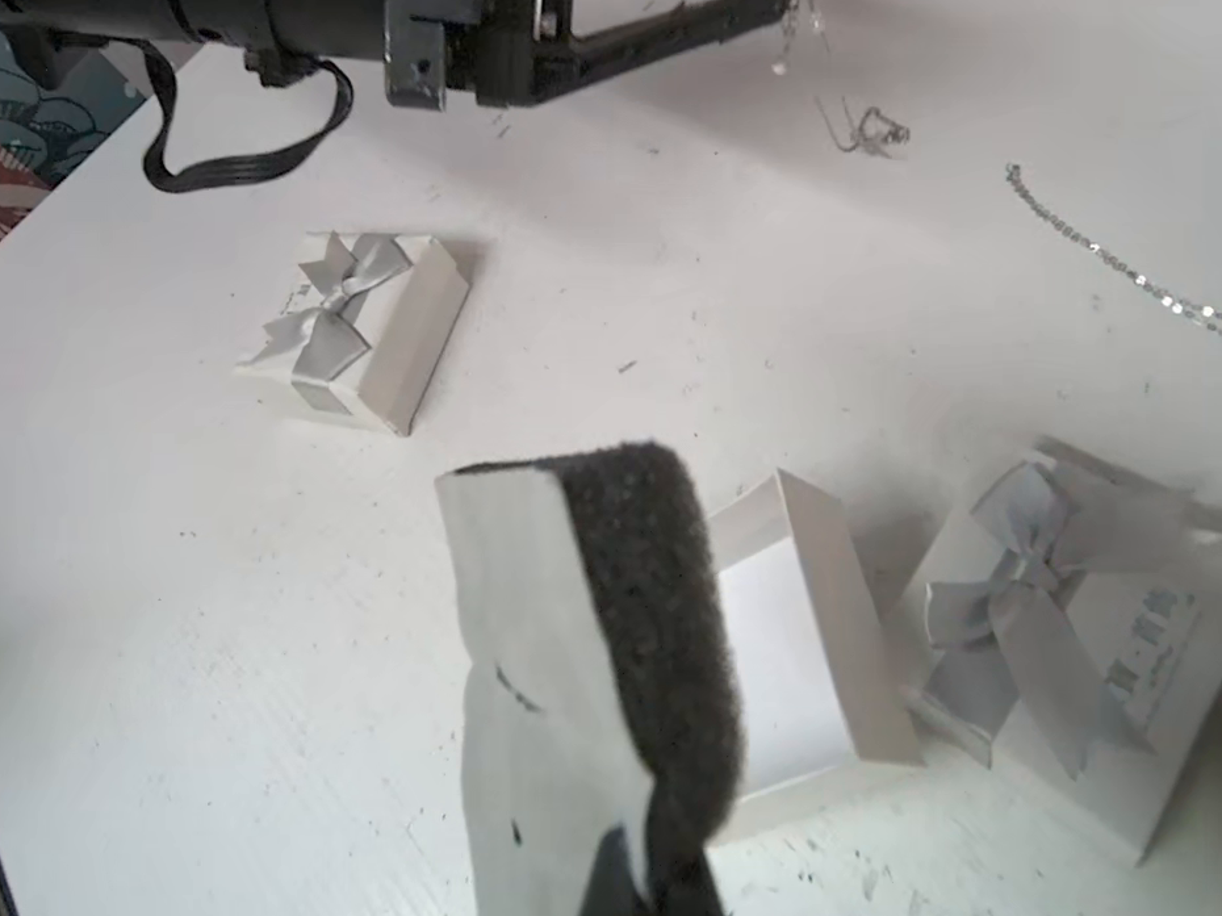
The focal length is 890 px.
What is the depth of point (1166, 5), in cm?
34.2
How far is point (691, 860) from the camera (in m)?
0.084
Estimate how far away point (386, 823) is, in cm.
29.1
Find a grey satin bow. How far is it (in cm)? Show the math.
Pixel: (354, 267)
Edges: (295, 378), (369, 235)
Apparent size = √((369 − 295)² + (378 − 235)²) = 161 px
Physical size ≈ 6.4 cm
Depth = focal length × physical size / apparent size = 890 × 6.4 / 161 = 35.4 cm
